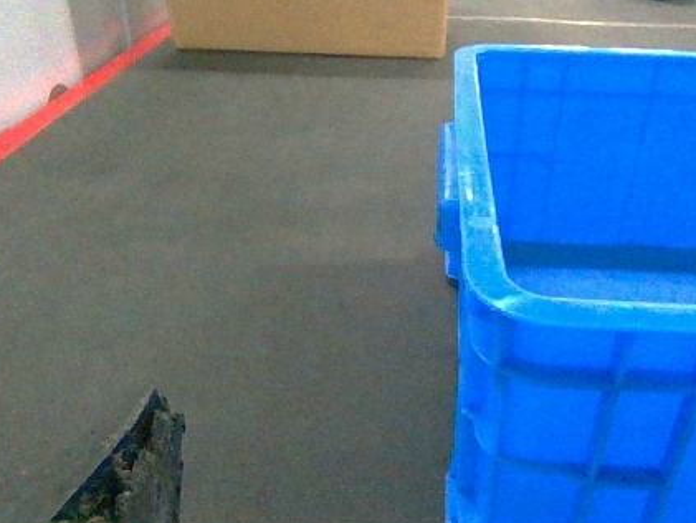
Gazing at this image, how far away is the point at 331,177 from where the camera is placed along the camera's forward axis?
70.6 cm

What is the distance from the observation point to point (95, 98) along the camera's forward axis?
0.940 meters

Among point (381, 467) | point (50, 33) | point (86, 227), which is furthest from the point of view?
point (50, 33)

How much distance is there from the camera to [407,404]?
41.0cm

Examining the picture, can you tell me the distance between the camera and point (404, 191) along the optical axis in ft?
2.212

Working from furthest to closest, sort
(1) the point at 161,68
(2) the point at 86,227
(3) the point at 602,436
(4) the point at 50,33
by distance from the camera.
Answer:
(1) the point at 161,68, (4) the point at 50,33, (2) the point at 86,227, (3) the point at 602,436

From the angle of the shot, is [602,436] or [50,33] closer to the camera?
[602,436]

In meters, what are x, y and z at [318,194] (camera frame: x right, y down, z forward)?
(-0.029, -0.067, 0.673)

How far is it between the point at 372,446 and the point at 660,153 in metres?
0.314

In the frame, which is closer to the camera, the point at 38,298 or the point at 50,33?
the point at 38,298

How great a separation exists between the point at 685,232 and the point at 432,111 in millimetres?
435

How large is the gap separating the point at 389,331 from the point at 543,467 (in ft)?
0.756

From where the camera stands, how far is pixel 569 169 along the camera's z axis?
51.1 cm

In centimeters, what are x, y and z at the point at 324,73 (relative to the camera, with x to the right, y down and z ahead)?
(-3.5, -29.2, 104.7)

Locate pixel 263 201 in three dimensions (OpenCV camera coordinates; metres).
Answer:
(-0.081, -0.059, 0.659)

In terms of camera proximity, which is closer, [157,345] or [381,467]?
[381,467]

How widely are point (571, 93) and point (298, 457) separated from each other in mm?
320

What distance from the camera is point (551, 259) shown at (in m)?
0.528

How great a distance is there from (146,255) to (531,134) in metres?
0.329

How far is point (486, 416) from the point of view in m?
0.255

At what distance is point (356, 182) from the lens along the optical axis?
0.697 meters

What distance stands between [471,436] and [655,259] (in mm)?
321

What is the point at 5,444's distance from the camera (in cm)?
39.6
